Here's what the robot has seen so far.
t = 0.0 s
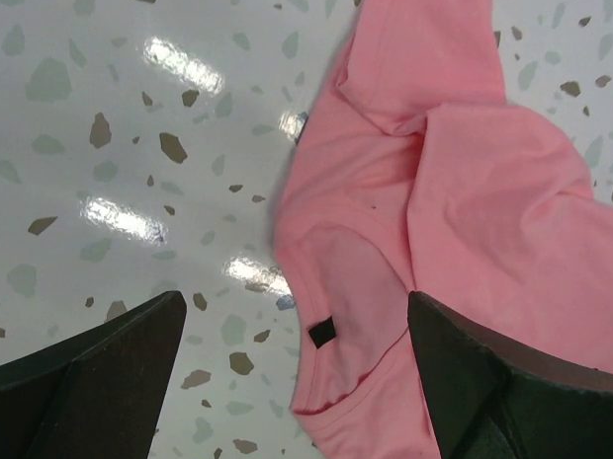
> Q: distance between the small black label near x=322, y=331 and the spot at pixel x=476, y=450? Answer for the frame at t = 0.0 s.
~20.4 centimetres
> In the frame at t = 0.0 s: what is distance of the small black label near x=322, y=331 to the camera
~28.8 centimetres
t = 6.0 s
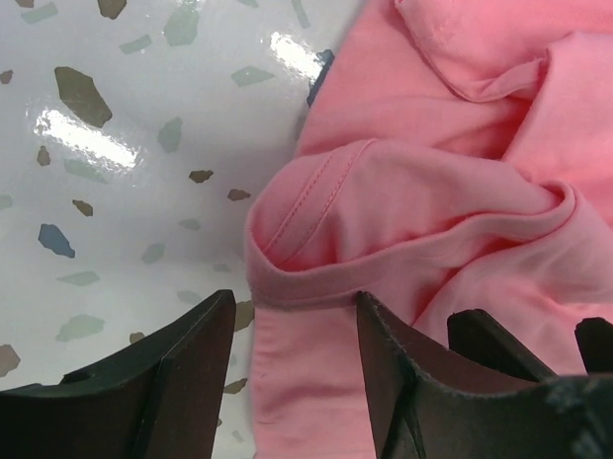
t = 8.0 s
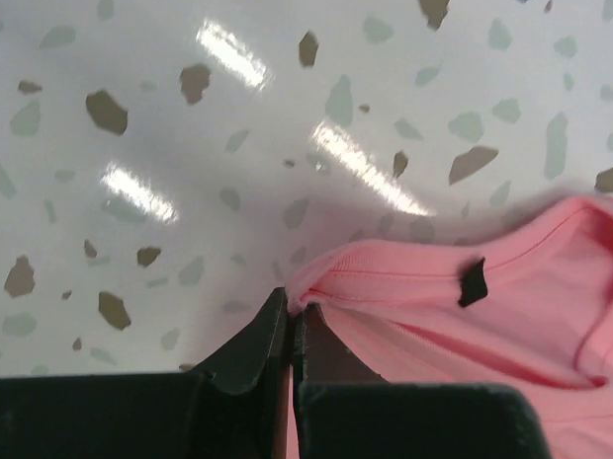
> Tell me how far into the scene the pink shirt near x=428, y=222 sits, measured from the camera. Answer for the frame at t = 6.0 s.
~14.5 centimetres
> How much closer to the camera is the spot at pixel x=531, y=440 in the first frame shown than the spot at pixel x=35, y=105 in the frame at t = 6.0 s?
6.6 centimetres
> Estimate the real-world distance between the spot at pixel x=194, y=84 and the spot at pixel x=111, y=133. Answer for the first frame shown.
~5.9 centimetres
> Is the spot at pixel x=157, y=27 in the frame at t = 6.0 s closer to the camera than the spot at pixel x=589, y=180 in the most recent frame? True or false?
True
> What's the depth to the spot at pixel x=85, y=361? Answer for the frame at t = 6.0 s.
~17.2 centimetres
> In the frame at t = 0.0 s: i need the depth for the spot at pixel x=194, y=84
~24.1 centimetres
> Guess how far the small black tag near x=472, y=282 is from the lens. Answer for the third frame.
~18.7 centimetres
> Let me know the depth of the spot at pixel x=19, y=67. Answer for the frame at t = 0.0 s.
~22.2 centimetres
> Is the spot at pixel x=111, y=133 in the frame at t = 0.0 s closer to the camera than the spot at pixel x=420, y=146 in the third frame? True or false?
False
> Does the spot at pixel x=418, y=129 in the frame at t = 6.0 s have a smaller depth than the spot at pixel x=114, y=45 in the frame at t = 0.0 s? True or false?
True
